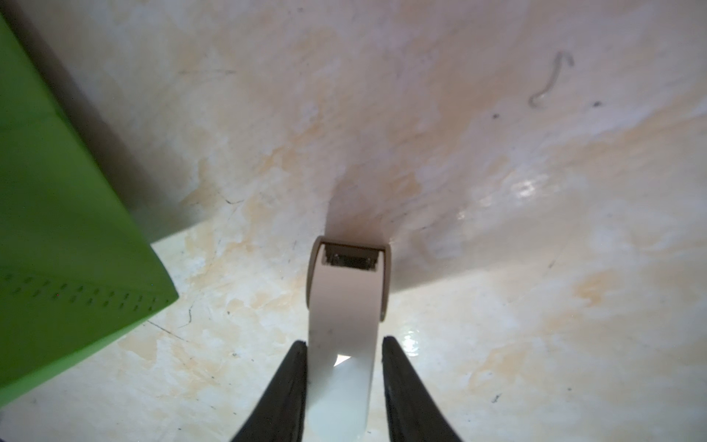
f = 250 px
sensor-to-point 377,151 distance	0.09 m
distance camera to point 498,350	0.11 m
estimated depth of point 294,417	0.07 m
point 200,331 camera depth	0.15 m
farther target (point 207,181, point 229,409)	Point 229,409
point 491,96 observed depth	0.07 m
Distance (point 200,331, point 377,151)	0.15 m
